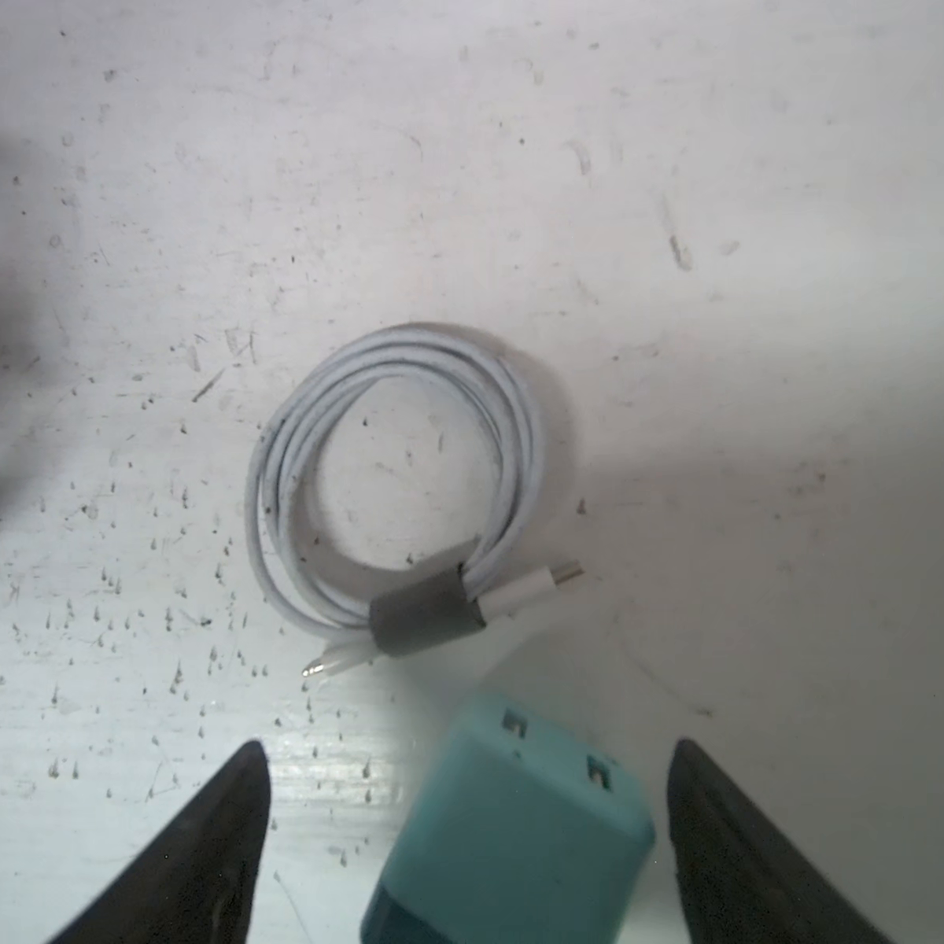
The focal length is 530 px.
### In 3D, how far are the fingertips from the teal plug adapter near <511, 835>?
Something like 0.5 in.

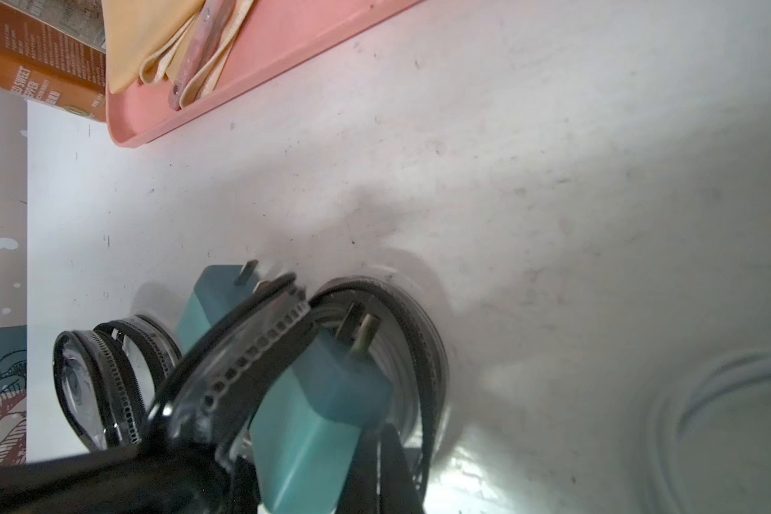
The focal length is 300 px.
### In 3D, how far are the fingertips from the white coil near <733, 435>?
Something like 3.5 in.

